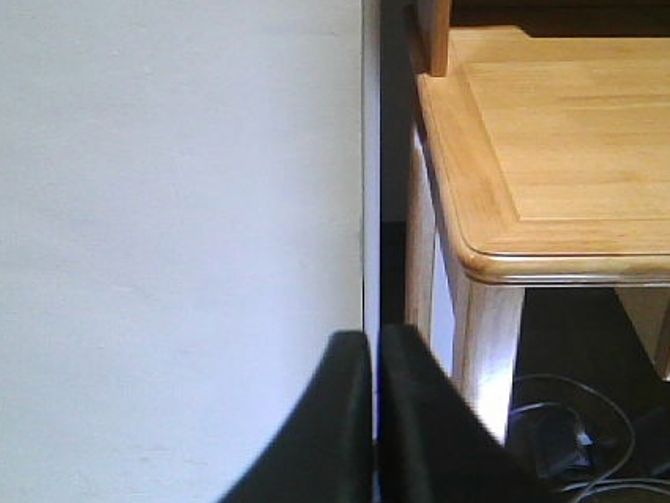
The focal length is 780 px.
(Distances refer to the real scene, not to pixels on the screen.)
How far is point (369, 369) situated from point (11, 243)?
31.43 inches

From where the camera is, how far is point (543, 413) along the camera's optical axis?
136.3 cm

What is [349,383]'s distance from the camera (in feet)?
0.325

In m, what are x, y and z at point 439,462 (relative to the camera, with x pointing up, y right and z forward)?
(-0.021, 0.011, 0.082)

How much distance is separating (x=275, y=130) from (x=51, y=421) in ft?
1.535

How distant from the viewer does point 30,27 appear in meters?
0.697

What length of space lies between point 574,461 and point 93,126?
0.913m

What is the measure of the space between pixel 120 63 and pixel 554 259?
44.3cm

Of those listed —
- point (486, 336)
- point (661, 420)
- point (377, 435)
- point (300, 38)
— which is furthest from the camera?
point (661, 420)

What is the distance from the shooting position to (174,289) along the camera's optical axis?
0.859m

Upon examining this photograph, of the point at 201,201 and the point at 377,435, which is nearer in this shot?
the point at 377,435

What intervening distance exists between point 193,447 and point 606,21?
2.287 feet

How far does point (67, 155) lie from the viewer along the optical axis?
77.0 cm

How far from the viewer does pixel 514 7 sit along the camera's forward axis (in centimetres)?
89.3

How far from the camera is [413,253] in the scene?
2.583ft

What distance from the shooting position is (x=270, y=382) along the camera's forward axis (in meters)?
0.932

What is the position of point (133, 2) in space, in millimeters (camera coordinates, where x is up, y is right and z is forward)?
(219, -177, 683)

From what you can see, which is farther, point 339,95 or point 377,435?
point 339,95

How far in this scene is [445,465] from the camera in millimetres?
81

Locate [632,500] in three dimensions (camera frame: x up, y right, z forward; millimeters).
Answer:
(-378, 455, 1220)

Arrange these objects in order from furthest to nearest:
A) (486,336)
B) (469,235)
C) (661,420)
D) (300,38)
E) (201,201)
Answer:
(661,420)
(201,201)
(300,38)
(486,336)
(469,235)

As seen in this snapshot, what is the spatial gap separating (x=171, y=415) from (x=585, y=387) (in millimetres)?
780

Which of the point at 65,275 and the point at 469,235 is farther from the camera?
the point at 65,275
